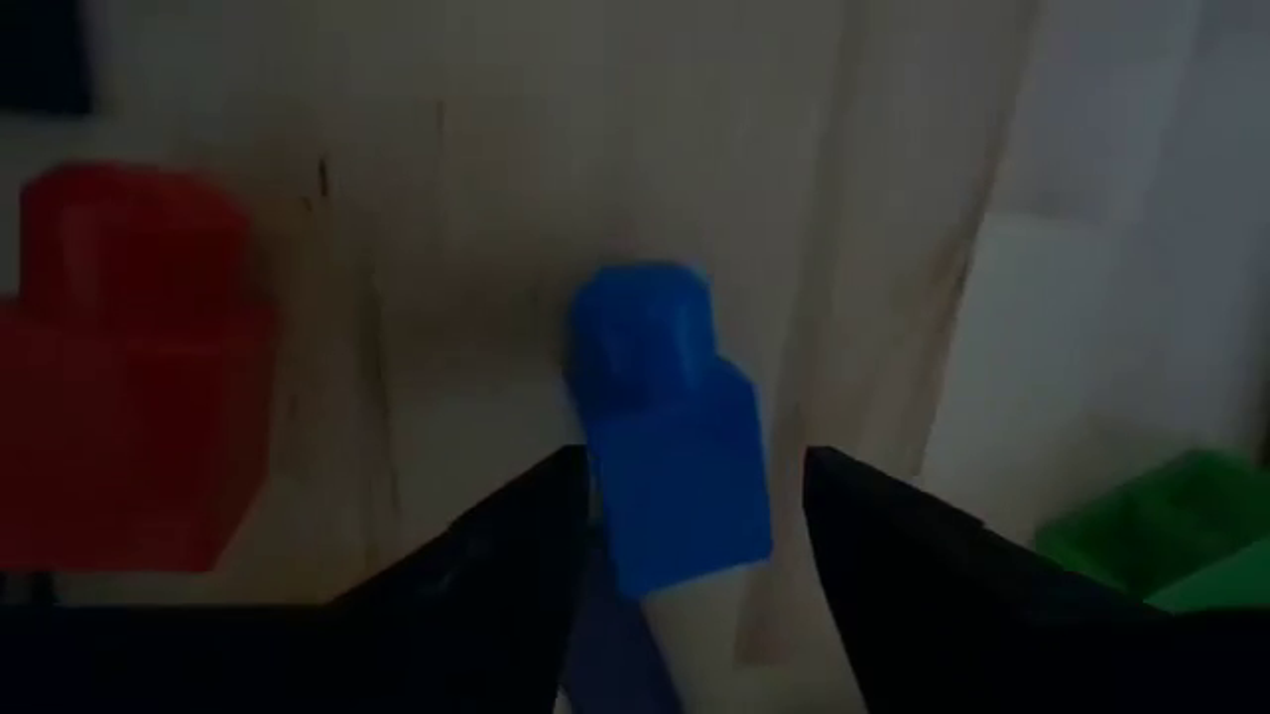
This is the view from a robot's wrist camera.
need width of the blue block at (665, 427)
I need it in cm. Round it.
3 cm.
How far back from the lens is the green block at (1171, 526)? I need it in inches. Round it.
7 in.
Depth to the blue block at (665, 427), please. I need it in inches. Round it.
4 in.
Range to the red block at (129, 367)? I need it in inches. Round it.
3 in.
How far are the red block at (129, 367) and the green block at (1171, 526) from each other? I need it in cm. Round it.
24 cm.
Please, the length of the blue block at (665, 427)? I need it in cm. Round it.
6 cm.
